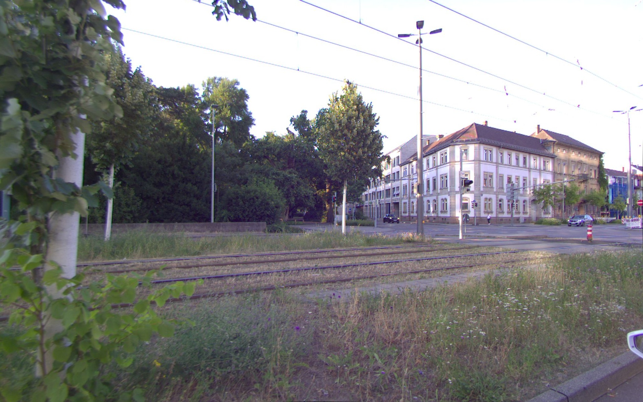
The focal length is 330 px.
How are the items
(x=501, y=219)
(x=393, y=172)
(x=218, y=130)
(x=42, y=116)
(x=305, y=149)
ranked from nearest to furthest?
(x=42, y=116) < (x=305, y=149) < (x=218, y=130) < (x=501, y=219) < (x=393, y=172)

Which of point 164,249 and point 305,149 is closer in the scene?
point 164,249

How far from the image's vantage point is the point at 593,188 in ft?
209

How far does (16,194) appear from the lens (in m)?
1.74

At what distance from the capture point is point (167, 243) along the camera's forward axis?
10.5m

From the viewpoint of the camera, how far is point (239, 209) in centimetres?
2571

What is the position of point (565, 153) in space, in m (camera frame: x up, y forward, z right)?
(9.66, 66.11, 48.36)

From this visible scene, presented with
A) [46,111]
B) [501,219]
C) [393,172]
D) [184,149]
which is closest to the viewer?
[46,111]

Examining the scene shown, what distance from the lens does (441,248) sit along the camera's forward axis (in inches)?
470

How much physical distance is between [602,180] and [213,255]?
90725 millimetres

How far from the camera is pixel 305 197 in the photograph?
4142cm

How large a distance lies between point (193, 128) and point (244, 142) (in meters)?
9.32

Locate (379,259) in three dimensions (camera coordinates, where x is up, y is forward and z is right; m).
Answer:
(-1.52, 9.33, 1.56)

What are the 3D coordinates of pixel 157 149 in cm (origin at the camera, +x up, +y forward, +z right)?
(381, 2430, -1227)

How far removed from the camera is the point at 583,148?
6955 centimetres

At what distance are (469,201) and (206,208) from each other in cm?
4013

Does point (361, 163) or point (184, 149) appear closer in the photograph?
point (361, 163)

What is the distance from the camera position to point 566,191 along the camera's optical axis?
58.1m

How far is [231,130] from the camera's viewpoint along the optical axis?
47.5 metres

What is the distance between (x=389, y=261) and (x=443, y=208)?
4819 centimetres

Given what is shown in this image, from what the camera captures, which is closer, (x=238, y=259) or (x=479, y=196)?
(x=238, y=259)

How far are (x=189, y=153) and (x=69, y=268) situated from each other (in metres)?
18.5

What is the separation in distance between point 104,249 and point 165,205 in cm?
1493
